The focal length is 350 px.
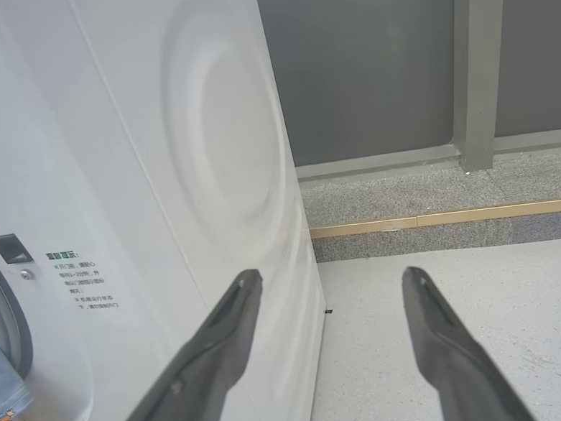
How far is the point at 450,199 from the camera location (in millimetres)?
944

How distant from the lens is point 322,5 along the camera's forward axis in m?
1.086

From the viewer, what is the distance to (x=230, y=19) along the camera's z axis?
1.574 ft

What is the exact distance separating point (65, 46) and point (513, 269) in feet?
3.083

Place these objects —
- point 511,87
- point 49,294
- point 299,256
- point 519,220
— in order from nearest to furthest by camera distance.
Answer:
point 49,294, point 299,256, point 519,220, point 511,87

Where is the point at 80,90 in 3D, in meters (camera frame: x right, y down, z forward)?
(-0.112, -0.067, 0.225)

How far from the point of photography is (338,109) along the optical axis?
3.953 feet

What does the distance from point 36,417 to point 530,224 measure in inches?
41.45

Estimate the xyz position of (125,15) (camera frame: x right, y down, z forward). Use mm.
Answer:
(-104, -132, 272)

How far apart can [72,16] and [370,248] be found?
0.863m

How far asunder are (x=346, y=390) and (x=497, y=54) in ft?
3.113

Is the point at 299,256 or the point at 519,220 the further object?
the point at 519,220

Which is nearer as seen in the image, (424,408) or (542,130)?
(424,408)

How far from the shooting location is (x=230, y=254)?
0.377 meters

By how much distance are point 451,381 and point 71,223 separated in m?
0.230

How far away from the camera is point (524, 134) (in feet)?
3.644

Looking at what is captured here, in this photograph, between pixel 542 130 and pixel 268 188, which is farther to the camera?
pixel 542 130

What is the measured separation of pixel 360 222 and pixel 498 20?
2.107 ft

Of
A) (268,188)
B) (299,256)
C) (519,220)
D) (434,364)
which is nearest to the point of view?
(434,364)

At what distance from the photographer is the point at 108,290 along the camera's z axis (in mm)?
251

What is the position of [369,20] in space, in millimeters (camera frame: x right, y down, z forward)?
(263, -556, 1077)

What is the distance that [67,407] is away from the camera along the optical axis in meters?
0.370

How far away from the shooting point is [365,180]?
1182mm
